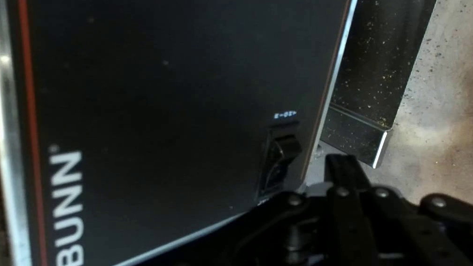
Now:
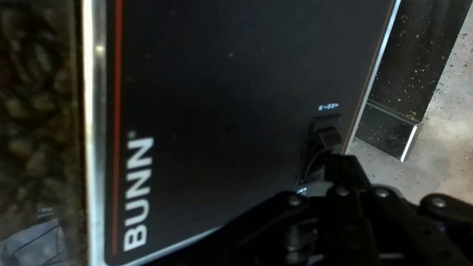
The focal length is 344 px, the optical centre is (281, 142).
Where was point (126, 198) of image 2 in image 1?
[54, 216]
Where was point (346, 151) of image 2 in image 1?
[311, 158]
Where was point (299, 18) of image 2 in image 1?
[242, 24]
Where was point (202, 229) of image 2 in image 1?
[154, 245]
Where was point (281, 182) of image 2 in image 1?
[239, 193]
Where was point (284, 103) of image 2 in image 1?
[233, 112]
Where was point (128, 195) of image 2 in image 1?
[56, 214]
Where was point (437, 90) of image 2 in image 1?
[405, 96]
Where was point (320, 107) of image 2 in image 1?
[275, 115]
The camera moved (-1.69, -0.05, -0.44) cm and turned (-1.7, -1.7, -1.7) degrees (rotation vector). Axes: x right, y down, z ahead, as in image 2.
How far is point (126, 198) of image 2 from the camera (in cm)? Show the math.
In image 1: (54, 216)
Lens distortion: small
With the camera's turn undone = (54, 216) rotated by (1.7, 1.7, 1.7) degrees = (68, 198)
Parallax in x = 68 - 126 = -58 px
Pixels from centre = 68 - 281 = -213 px
Depth = (focal length * move right - pixels from centre * move ahead) / parallax = (344 * (-1.69) - (-213) * (-0.44)) / (-58) = (-581.36 - 93.72) / (-58) = -675.08 / (-58) = 11.6 cm
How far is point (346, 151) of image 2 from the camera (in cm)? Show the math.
In image 1: (311, 158)
Lens distortion: small
With the camera's turn undone = (311, 158) rotated by (1.7, 1.7, 1.7) degrees = (321, 149)
Parallax in x = 321 - 346 = -25 px
Pixels from centre = 321 - 281 = 40 px
Depth = (focal length * move right - pixels from centre * move ahead) / parallax = (344 * (-1.69) - 40 * (-0.44)) / (-25) = (-581.36 - (-17.6)) / (-25) = -563.76 / (-25) = 22.6 cm
